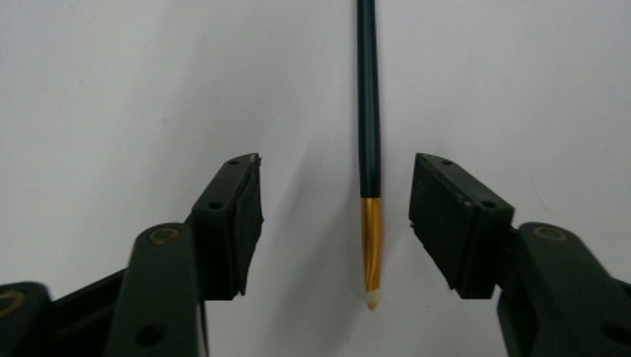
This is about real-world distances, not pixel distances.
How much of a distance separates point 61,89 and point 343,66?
116 millimetres

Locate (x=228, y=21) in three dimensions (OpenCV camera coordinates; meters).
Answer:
(-0.034, -0.061, 0.125)

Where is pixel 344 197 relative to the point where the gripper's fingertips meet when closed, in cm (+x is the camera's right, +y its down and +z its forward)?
(0.1, 0.5, 1.5)

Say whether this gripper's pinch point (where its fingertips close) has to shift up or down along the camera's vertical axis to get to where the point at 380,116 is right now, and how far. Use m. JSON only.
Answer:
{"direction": "up", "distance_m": 0.026}

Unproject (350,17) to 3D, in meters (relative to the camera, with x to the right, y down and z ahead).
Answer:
(0.013, -0.061, 0.121)

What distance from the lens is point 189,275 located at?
2.28 inches

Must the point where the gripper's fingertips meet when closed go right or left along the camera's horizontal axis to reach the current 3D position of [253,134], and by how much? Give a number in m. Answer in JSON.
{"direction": "left", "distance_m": 0.034}

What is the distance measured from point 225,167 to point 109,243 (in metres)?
0.079

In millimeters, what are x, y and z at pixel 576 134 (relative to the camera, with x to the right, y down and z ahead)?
(96, -16, 118)

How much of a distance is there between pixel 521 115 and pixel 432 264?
0.065m

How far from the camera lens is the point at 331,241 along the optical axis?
0.128m

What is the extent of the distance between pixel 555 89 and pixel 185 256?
5.30 inches

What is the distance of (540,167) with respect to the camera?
120 millimetres

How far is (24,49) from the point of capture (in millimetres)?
132

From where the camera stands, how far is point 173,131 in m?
0.130

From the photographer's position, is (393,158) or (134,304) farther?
(393,158)

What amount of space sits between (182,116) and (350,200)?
0.245 feet

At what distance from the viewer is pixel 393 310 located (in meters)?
0.128

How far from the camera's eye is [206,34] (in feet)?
0.414

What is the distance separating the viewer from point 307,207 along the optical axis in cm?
12.8

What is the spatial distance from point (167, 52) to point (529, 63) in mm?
138

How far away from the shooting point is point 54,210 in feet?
0.447

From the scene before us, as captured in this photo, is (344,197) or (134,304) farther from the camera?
(344,197)

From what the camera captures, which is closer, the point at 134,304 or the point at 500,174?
the point at 134,304

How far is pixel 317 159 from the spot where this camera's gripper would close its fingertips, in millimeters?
19
